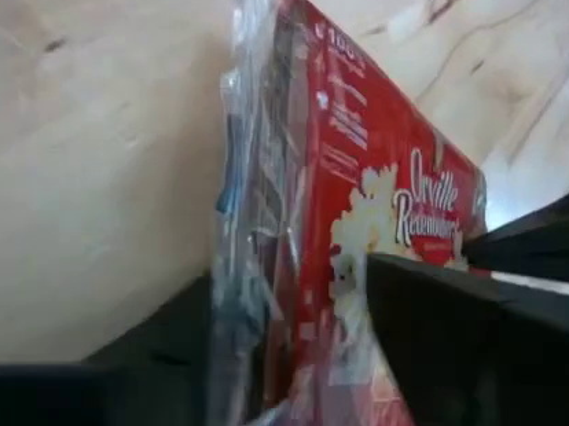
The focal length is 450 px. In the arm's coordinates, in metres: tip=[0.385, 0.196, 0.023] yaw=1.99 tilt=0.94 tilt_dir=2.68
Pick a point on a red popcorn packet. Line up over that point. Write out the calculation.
Red popcorn packet: pixel (353, 184)
Going straight down, the gripper lands at: (302, 275)
Offset right in the picture ≈ 0.008 m
Offset up in the picture ≈ 0.023 m
Picture right, in the arm's axes = (cos(yaw), sin(yaw)) = (cos(1.99), sin(1.99)) = (-0.407, 0.913)
Picture up, in the arm's axes = (-sin(yaw), cos(yaw)) = (-0.913, -0.407)
Move = offset right · picture right + offset up · picture up = 0.008 · (-0.407, 0.913) + 0.023 · (-0.913, -0.407) = (-0.024, -0.002) m
Goal = tip + move = (0.385, 0.196) + (-0.024, -0.002) = (0.361, 0.194) m
Distance to move = √((-0.024)² + (-0.002)²) = 0.024 m
Lined up before the move (within 0.02 m)? 0.024 ≥ 0.02, so no
